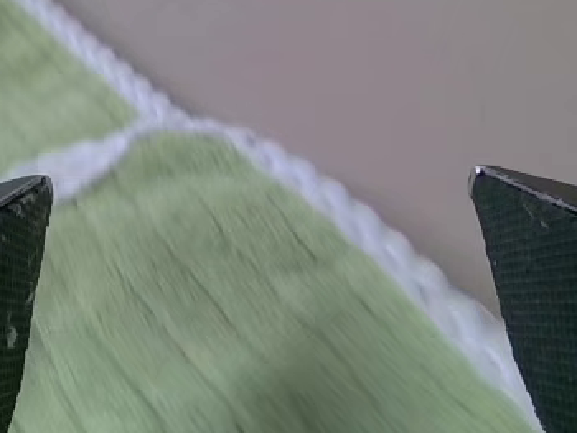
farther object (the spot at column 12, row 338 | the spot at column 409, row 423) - the spot at column 409, row 423
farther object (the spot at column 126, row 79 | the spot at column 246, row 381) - the spot at column 126, row 79
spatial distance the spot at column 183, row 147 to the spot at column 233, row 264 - 4.0cm
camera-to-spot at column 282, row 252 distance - 16.9cm
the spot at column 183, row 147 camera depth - 18.5cm
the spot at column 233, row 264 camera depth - 16.6cm
